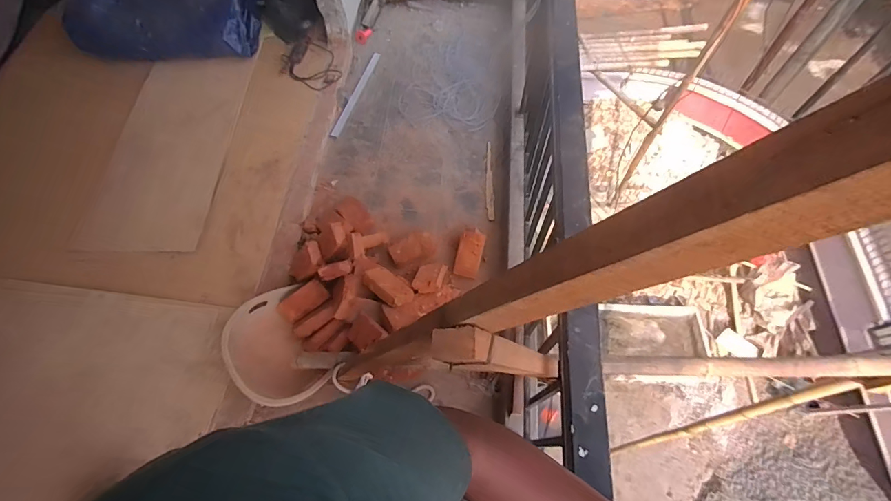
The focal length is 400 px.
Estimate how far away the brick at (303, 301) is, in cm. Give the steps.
Edge pixels: (281, 315), (324, 285)
True span ≈ 21.8 cm
Span in pixels = √((324 − 281)² + (315 − 285)²) = 52 px
Depth = focal length × true span / span in pixels = 400 × 21.8 / 52 = 167.7 cm
